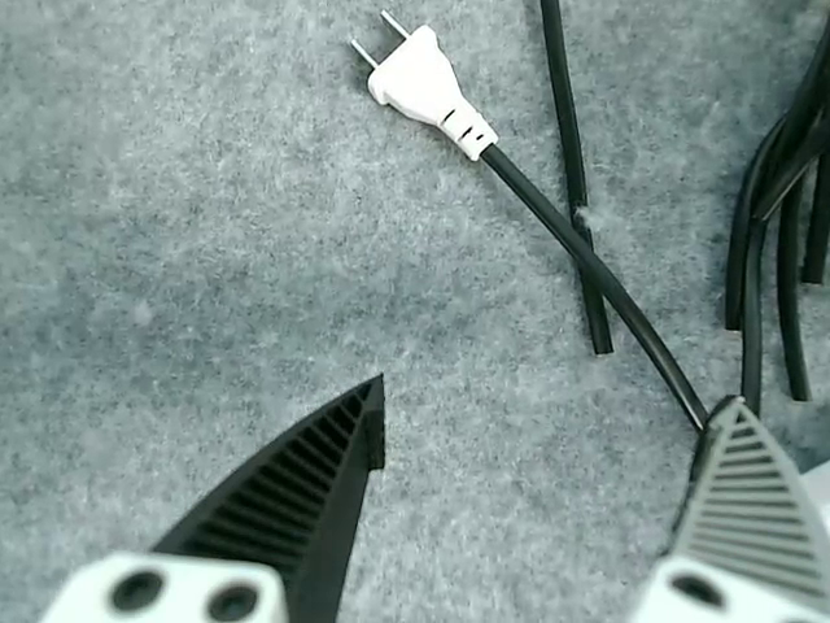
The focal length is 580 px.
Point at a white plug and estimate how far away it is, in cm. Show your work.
Location: (416, 81)
Edge pixels: (394, 107), (453, 71)
Size in the image = √((453 − 394)² + (107 − 71)²) = 69 px
Real size ≈ 1.9 cm
Distance from the camera = focal length × real size ÷ size in the image = 580 × 1.9 ÷ 69 = 16.0 cm
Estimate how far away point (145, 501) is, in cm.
17.5
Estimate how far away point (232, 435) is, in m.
0.176
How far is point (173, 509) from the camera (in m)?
0.175
